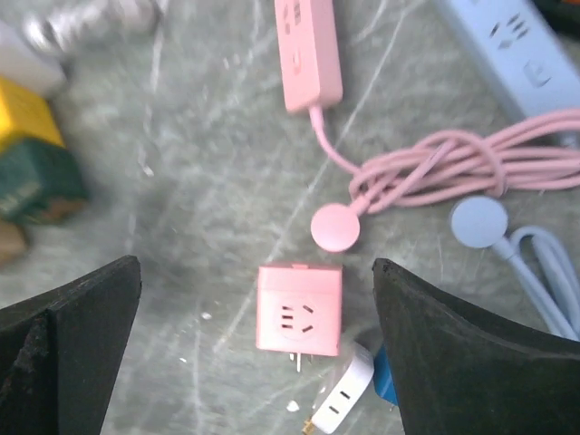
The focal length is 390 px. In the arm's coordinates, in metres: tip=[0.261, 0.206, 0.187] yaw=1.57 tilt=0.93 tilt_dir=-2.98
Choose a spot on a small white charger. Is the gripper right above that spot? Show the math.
Small white charger: pixel (346, 381)
Going straight down, the gripper lands at: (312, 245)
Error right in the picture ≈ 0.029 m
Error up in the picture ≈ -0.087 m
Picture right, in the arm's axes = (cos(yaw), sin(yaw)) = (cos(1.57), sin(1.57)) = (0.001, 1.000)
Picture up, in the arm's axes = (-sin(yaw), cos(yaw)) = (-1.000, 0.001)
Move = error right × picture right + error up × picture up = 0.029 × (0.001, 1.000) + (-0.087) × (-1.000, 0.001) = (0.087, 0.029) m
New position = tip + move = (0.261, 0.206) + (0.087, 0.029) = (0.348, 0.235) m
Distance to move = √(0.087² + 0.029²) = 0.092 m
Lined up (within 0.02 m)? 0.092 ≥ 0.02, so no
